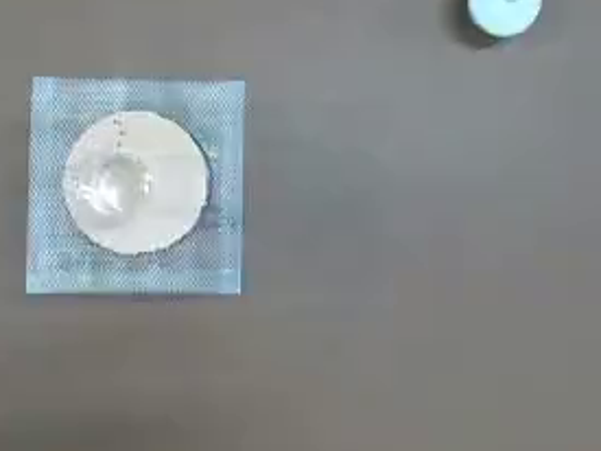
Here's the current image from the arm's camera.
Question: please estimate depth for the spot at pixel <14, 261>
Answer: That's 24.0 inches.

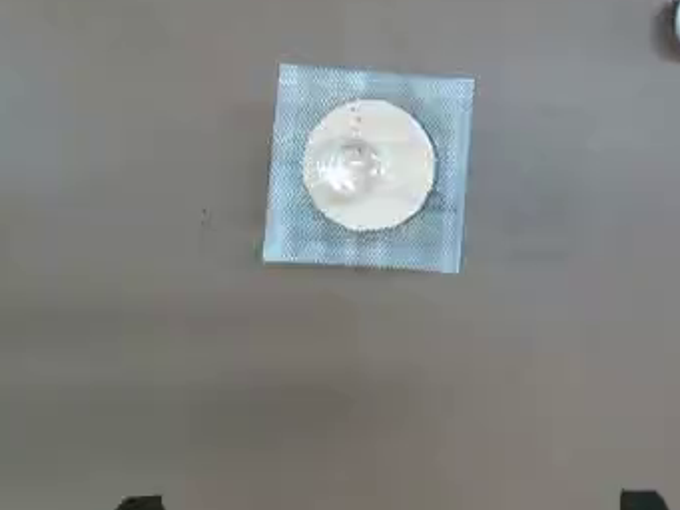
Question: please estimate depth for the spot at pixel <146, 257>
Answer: That's 25.4 inches.

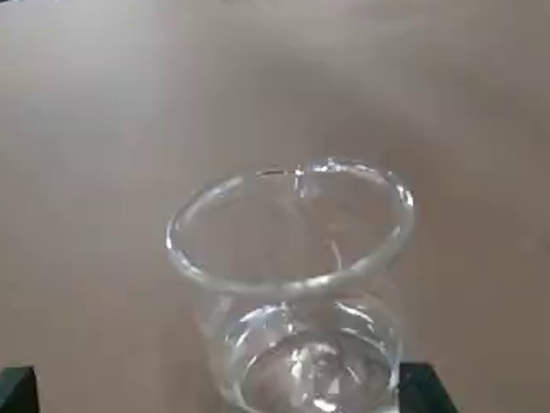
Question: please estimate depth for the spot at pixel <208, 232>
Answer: That's 10.8 inches.

